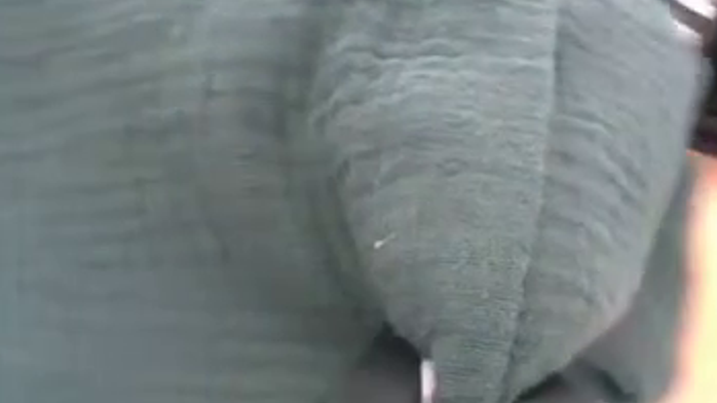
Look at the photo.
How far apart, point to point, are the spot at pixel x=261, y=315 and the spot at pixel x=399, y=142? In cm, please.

Straight line: 5.0 centimeters.

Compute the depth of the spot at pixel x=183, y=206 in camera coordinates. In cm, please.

14.5 centimeters, roughly.

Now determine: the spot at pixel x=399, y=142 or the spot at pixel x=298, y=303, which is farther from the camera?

The spot at pixel x=298, y=303 is the more distant one.

